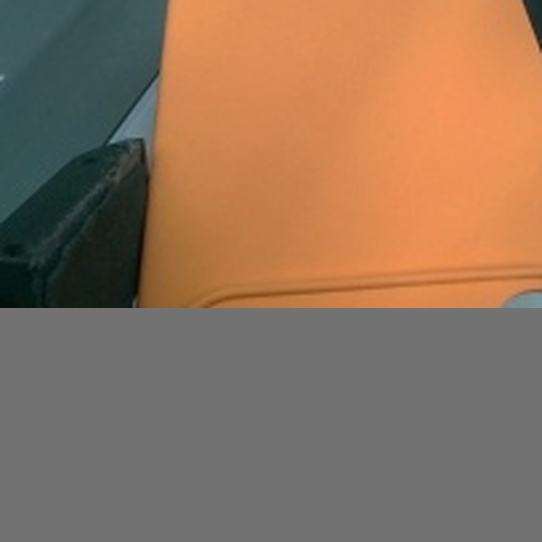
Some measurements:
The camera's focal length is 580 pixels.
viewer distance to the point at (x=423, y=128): 9.2 centimetres
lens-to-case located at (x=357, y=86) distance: 9.7 centimetres
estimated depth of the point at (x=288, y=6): 10.9 centimetres
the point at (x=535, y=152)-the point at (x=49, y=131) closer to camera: The point at (x=535, y=152)
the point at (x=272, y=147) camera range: 9.2 centimetres
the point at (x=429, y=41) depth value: 10.0 centimetres
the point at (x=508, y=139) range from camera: 9.0 centimetres
